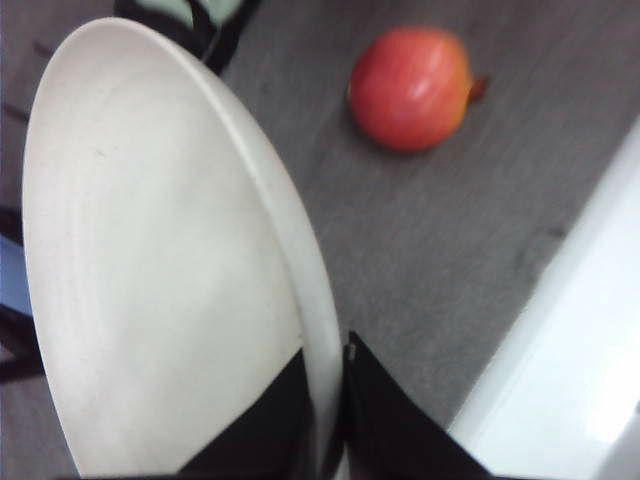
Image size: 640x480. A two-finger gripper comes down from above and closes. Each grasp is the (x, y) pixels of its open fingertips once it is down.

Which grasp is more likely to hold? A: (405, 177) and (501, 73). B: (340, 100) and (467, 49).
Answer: B

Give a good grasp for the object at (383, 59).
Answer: [[345, 116], [474, 71]]

